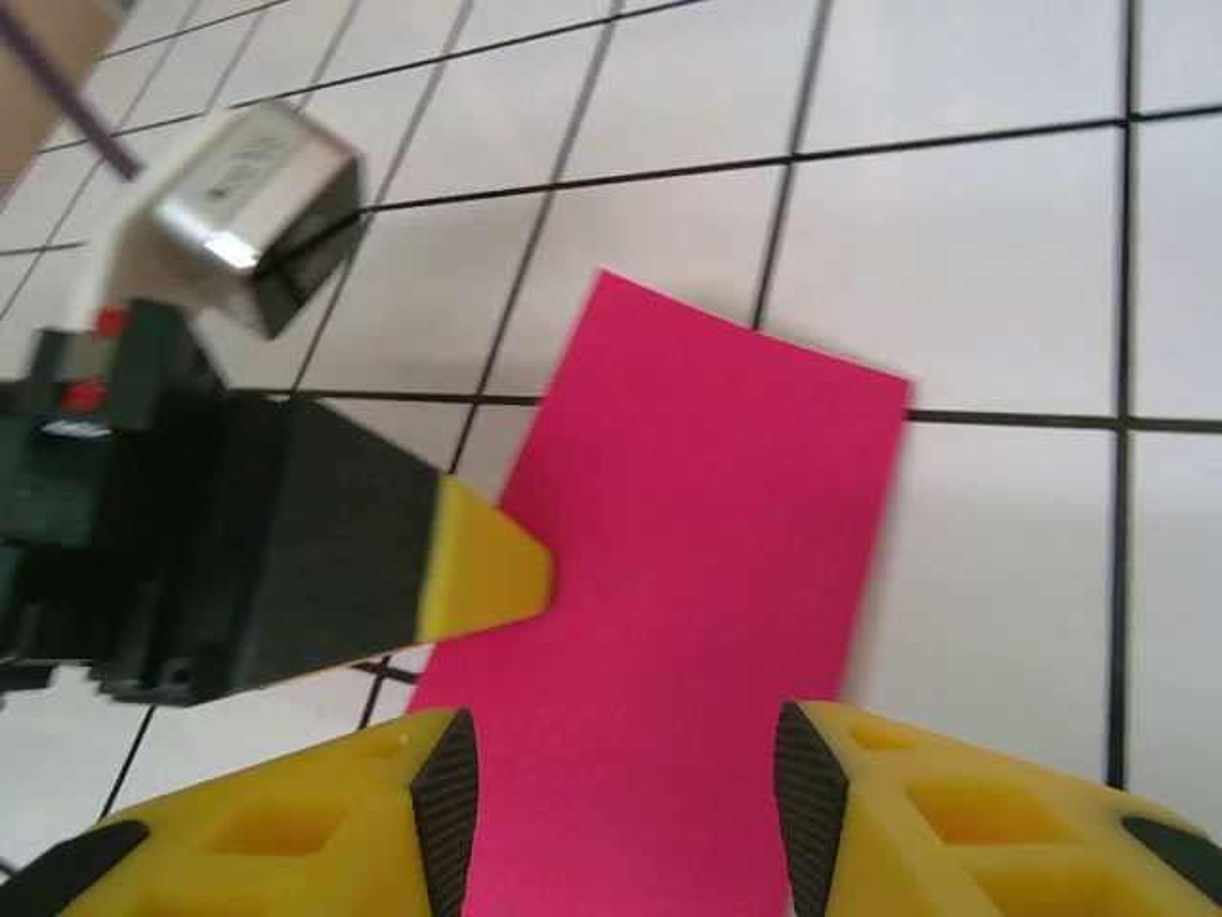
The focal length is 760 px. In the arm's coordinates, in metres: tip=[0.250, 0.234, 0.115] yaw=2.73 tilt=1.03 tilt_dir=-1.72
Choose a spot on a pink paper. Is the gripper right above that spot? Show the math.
Pink paper: pixel (701, 472)
Spot straight below the gripper: (808, 812)
Error right in the picture ≈ -0.012 m
Error up in the picture ≈ 0.083 m
Picture right, in the arm's axes = (cos(yaw), sin(yaw)) = (cos(2.73), sin(2.73)) = (-0.916, 0.400)
Picture up, in the arm's axes = (-sin(yaw), cos(yaw)) = (-0.400, -0.916)
Move = error right * picture right + error up * picture up = -0.012 * (-0.916, 0.400) + 0.083 * (-0.400, -0.916) = (-0.022, -0.081) m
New position = tip + move = (0.250, 0.234) + (-0.022, -0.081) = (0.228, 0.153) m
Length of the move = sqrt((-0.022)^2 + (-0.081)^2) = 0.084 m
Lined up (within 0.02 m)? 0.084 >= 0.02, so no
